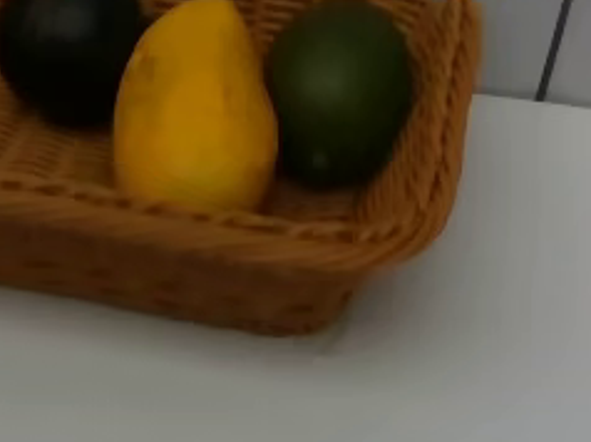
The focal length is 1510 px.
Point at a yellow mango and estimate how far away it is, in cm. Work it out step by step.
Pixel: (192, 117)
Opposite edges: (117, 103), (269, 103)
Apparent span = 269 − 117 = 152 px
Real span ≈ 5.8 cm
Distance = focal length × real span ÷ apparent span = 1510 × 5.8 ÷ 152 = 57.6 cm
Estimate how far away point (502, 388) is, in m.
0.559
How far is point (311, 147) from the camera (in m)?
0.591
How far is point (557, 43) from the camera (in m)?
0.670
